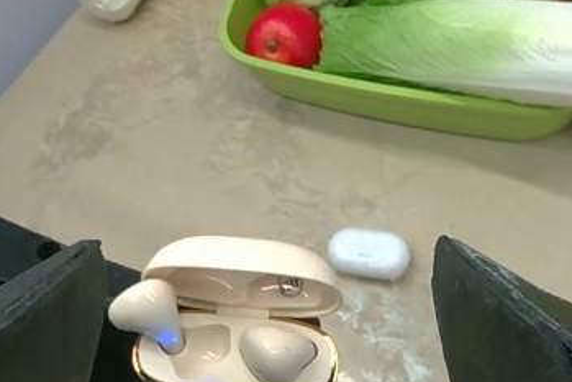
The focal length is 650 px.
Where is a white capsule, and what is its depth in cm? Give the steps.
Position in the image: (367, 254)
Edge pixels: (327, 249), (410, 259)
Apparent size = sqrt((410 - 327)^2 + (259 - 249)^2) = 84 px
Actual size ≈ 6.7 cm
Distance = focal length * actual size / apparent size = 650 * 6.7 / 84 = 51.8 cm
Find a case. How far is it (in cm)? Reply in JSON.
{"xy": [222, 343], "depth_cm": 16.9}
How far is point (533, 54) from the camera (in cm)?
43.9
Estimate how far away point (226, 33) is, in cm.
60.9
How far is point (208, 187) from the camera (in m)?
0.620
